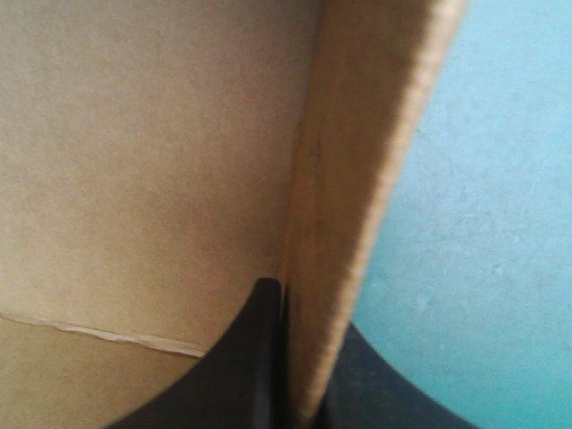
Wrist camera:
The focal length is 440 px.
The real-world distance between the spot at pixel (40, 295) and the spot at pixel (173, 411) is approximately 0.171 m.
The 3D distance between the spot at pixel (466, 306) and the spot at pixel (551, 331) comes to 0.039 m.
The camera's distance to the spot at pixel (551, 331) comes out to 0.202 m.
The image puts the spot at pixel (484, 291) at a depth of 0.200 m.
